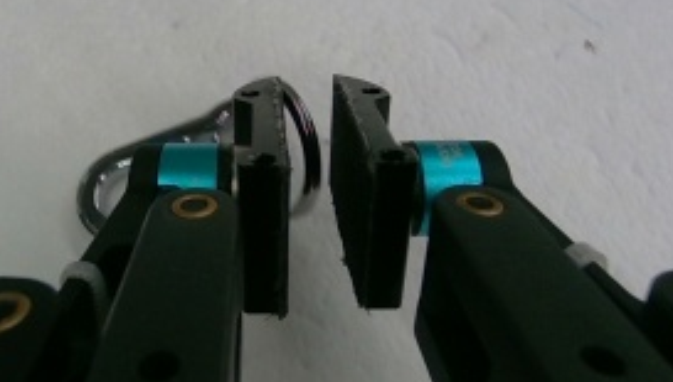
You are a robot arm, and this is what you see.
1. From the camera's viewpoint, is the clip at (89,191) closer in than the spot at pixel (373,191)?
No.
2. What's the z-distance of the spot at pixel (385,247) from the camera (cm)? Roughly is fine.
Maybe 9 cm.
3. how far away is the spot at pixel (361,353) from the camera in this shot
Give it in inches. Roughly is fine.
5 in, roughly.
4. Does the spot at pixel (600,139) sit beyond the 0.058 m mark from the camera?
Yes.
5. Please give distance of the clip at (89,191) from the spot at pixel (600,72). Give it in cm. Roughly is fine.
Just about 13 cm.
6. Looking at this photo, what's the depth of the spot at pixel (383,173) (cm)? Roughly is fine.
8 cm from the camera.
